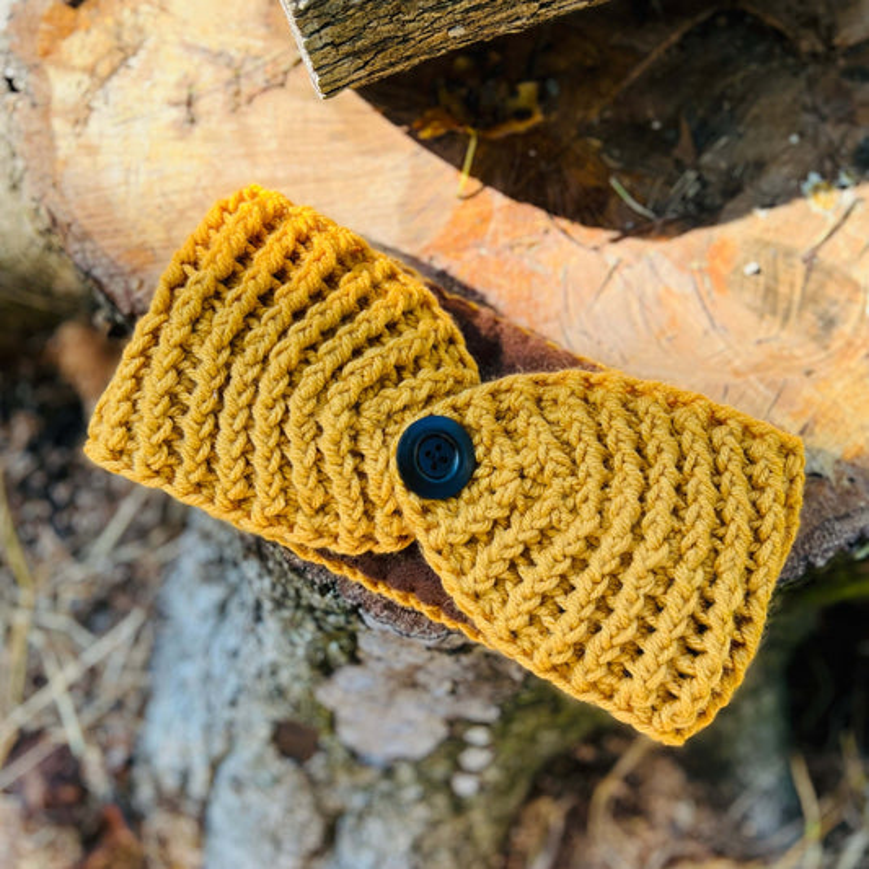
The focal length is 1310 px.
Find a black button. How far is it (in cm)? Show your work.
Position in the image: (436, 457)
Edges: (431, 416), (441, 499)
Size in pixels = √((441 - 431)² + (499 - 416)²) = 84 px
Physical size ≈ 2.6 cm
Distance from the camera = focal length × physical size / size in pixels = 1310 × 2.6 / 84 = 40.5 cm
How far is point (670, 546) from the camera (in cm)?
40.6
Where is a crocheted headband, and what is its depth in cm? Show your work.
Position in the image: (457, 467)
Edges: (144, 320), (765, 613)
Size in pixels = √((765 - 144)² + (613 - 320)²) = 687 px
Physical size ≈ 21.7 cm
Distance from the camera = focal length × physical size / size in pixels = 1310 × 21.7 / 687 = 41.4 cm
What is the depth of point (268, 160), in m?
0.481
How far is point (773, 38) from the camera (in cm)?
49.6
